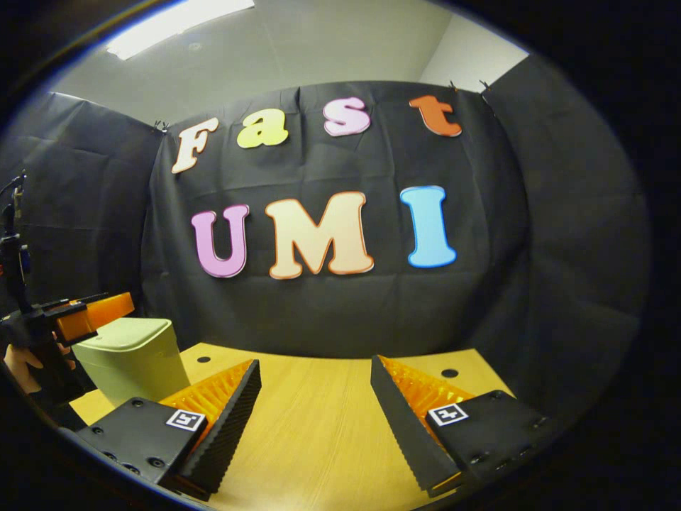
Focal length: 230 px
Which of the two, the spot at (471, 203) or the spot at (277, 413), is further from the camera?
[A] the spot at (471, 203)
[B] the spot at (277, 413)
A
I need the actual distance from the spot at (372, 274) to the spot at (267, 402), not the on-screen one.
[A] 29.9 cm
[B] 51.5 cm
B
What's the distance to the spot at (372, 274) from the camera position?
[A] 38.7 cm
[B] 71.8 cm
B
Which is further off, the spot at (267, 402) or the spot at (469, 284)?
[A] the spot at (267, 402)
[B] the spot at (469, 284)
B
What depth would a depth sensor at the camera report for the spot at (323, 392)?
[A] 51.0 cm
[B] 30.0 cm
A
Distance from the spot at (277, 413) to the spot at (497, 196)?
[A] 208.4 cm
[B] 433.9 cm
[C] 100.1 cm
C
